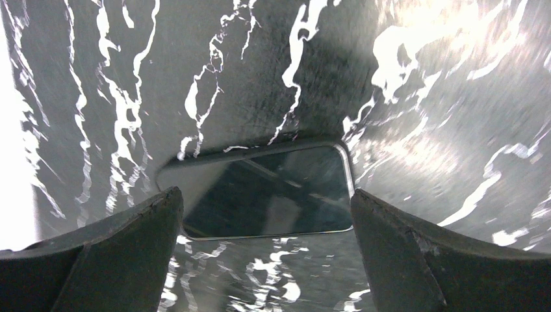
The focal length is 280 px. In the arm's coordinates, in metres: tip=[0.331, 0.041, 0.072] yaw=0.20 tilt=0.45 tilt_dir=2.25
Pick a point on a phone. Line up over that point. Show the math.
Phone: pixel (274, 190)
Spot straight below the gripper: (281, 156)
Gap right in the image ~ -0.005 m
Gap up in the image ~ -0.028 m
Image right, in the arm's axes = (cos(yaw), sin(yaw)) = (cos(0.20), sin(0.20)) = (0.980, 0.199)
Image up, in the arm's axes = (-sin(yaw), cos(yaw)) = (-0.199, 0.980)
Move = gap right * image right + gap up * image up = -0.005 * (0.980, 0.199) + (-0.028) * (-0.199, 0.980) = (0.001, -0.028) m
Goal = tip + move = (0.331, 0.041) + (0.001, -0.028) = (0.332, 0.013) m
Length of the move = sqrt(0.001**2 + (-0.028)**2) = 0.028 m
Lined up before the move (within 0.02 m)? 0.028 >= 0.02, so no
